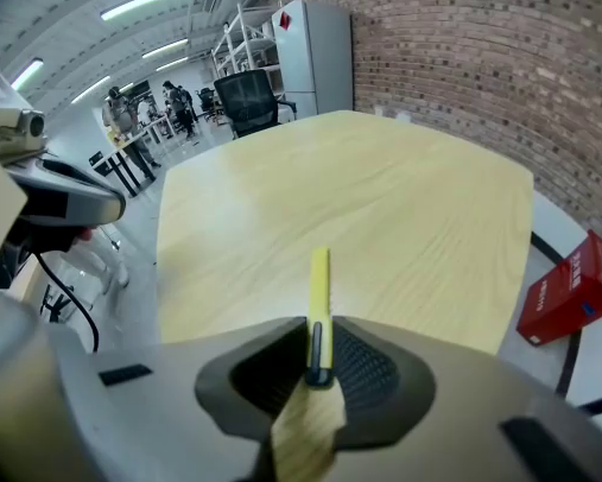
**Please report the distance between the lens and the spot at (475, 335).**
Around 79 mm.

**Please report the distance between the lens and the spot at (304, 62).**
Around 1079 mm.

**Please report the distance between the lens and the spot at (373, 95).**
Around 1315 mm.

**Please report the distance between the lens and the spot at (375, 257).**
Around 136 mm.

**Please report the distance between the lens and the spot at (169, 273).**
Around 164 mm.

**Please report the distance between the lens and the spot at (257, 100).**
Around 1267 mm.

